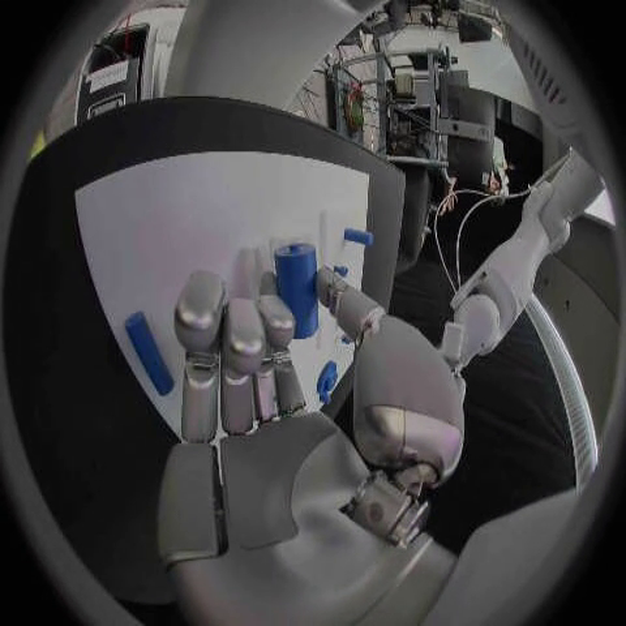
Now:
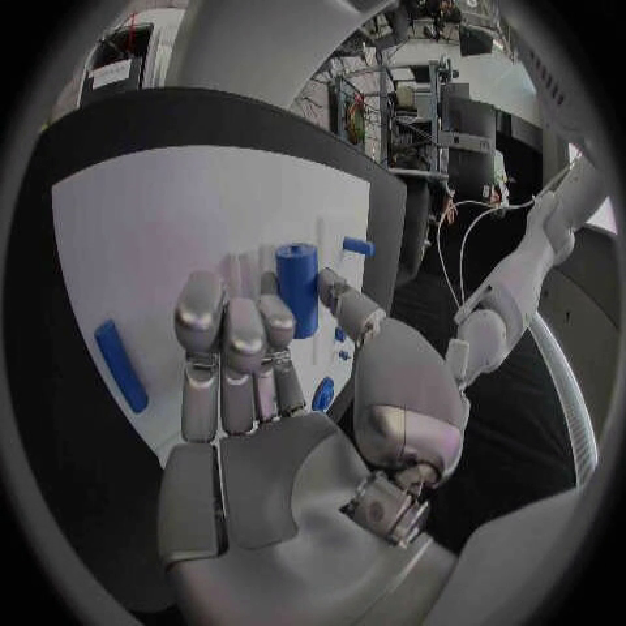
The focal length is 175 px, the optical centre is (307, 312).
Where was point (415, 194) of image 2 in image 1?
[414, 182]
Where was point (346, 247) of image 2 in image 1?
[347, 237]
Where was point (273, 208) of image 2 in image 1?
[276, 205]
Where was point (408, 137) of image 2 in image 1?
[407, 125]
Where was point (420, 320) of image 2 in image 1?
[420, 307]
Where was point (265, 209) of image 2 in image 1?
[269, 207]
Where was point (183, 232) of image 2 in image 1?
[195, 234]
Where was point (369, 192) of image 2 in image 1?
[368, 184]
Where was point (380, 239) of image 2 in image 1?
[379, 229]
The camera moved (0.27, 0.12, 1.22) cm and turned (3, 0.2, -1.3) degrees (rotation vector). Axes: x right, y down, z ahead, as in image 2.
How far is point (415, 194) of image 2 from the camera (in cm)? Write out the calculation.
Match in image 1: (414, 182)
Lens distortion: too large to triangulate
Estimated depth: about 105.8 cm
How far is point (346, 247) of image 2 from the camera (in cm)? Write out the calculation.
Match in image 1: (347, 237)
Lens distortion: too large to triangulate
Estimated depth: about 23.6 cm
